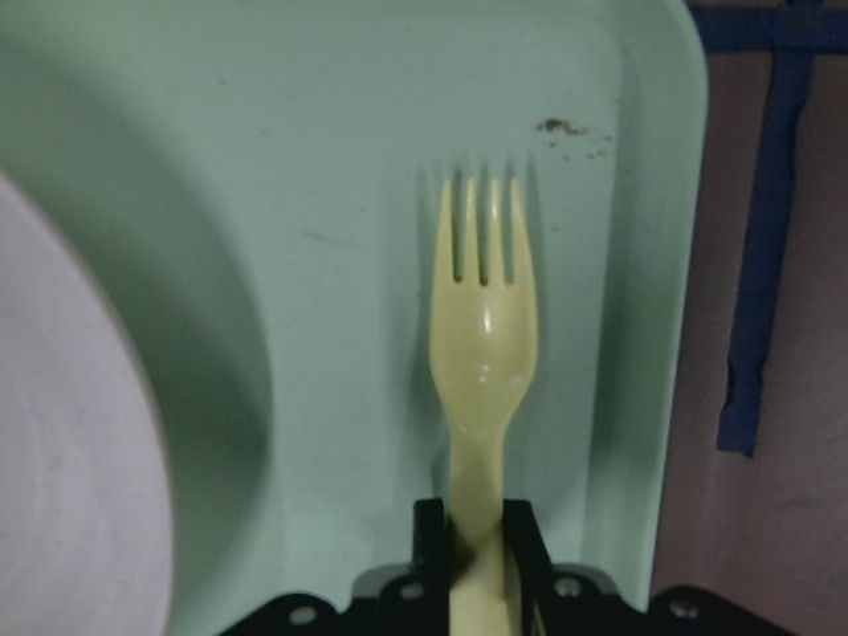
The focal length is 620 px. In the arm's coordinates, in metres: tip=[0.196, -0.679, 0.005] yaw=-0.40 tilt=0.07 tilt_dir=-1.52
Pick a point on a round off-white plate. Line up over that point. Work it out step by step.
Round off-white plate: pixel (86, 522)
Where the gripper would land: (472, 541)
Error right in the image ≈ -0.096 m
Error up in the image ≈ 0.011 m
Image right, in the arm's axes = (cos(yaw), sin(yaw)) = (cos(-0.40), sin(-0.40)) = (0.921, -0.389)
Image up, in the arm's axes = (-sin(yaw), cos(yaw)) = (0.389, 0.921)
Move = error right × image right + error up × image up = -0.096 × (0.921, -0.389) + 0.011 × (0.389, 0.921) = (-0.084, 0.047) m
New position = tip + move = (0.196, -0.679) + (-0.084, 0.047) = (0.112, -0.632) m
Length of the move = √((-0.084)² + 0.047²) = 0.096 m
Lined up already (within 0.02 m)? 0.096 ≥ 0.02, so no
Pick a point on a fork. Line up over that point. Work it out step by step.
Fork: pixel (484, 331)
Where the gripper would land: (472, 541)
Error right in the image ≈ 0.002 m
Error up in the image ≈ 0.059 m
Image right, in the arm's axes = (cos(yaw), sin(yaw)) = (cos(-0.40), sin(-0.40)) = (0.921, -0.389)
Image up, in the arm's axes = (-sin(yaw), cos(yaw)) = (0.389, 0.921)
Move = error right × image right + error up × image up = 0.002 × (0.921, -0.389) + 0.059 × (0.389, 0.921) = (0.025, 0.054) m
New position = tip + move = (0.196, -0.679) + (0.025, 0.054) = (0.221, -0.625) m
Length of the move = √(0.025² + 0.054²) = 0.060 m
Lined up already (within 0.02 m)? 0.060 ≥ 0.02, so no
